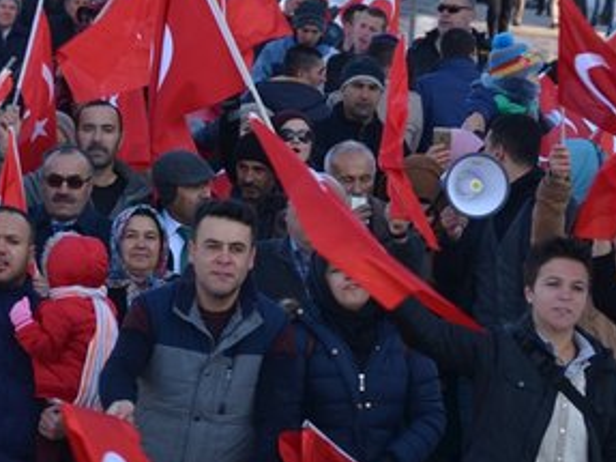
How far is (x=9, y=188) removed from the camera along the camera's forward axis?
8.15 m

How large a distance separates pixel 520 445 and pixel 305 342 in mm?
680

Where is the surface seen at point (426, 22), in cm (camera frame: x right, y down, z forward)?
(181, -319, 3797)

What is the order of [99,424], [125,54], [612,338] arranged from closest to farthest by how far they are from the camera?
[99,424] → [612,338] → [125,54]

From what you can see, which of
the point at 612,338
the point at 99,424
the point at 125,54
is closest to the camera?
the point at 99,424

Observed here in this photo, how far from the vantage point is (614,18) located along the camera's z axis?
37.1 m

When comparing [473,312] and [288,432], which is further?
[473,312]

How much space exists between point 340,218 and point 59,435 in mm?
1009

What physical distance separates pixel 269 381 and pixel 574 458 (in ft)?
2.76

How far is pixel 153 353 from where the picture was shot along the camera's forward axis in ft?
21.8

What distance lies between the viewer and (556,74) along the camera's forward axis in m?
9.68

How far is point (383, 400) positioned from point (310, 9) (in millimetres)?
7385

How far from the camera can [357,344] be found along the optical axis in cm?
692

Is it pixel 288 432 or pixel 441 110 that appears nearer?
pixel 288 432

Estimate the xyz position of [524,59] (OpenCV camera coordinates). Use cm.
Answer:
(100, -80, 1148)

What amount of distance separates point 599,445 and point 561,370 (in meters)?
0.22

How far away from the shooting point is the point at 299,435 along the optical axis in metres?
6.67

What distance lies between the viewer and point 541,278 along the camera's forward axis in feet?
21.4

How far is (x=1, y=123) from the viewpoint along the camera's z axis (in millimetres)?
8817

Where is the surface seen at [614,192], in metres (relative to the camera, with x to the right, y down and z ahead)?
(0.91, -0.11, 7.34)

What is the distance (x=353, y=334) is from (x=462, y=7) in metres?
6.77

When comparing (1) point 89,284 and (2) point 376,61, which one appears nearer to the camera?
(1) point 89,284

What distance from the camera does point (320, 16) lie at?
1413 centimetres
